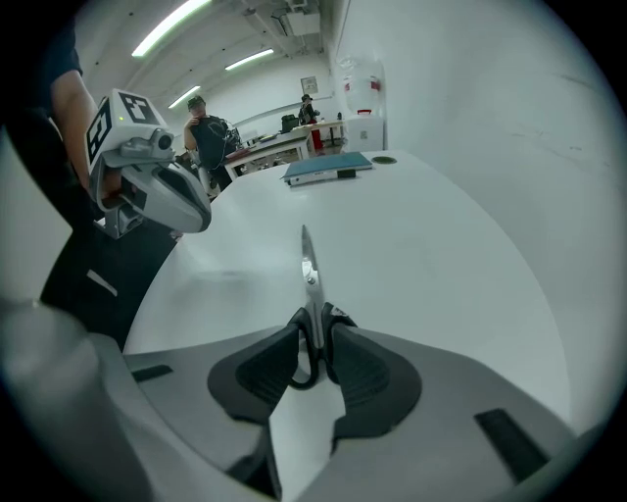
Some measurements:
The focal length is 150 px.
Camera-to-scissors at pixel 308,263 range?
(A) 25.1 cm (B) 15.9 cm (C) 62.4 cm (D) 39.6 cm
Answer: (B) 15.9 cm
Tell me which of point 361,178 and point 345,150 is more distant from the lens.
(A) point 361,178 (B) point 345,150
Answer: (B) point 345,150
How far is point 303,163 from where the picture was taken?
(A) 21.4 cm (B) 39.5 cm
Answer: (B) 39.5 cm
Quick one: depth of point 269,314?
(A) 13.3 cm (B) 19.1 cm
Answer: (A) 13.3 cm
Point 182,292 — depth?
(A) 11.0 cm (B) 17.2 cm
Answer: (B) 17.2 cm
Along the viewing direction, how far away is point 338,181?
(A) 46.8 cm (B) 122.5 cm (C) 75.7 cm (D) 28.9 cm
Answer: (D) 28.9 cm
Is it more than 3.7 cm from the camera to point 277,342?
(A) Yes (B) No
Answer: (A) Yes
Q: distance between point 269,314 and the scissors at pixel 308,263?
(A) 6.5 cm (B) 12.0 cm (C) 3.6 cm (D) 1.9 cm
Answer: (A) 6.5 cm
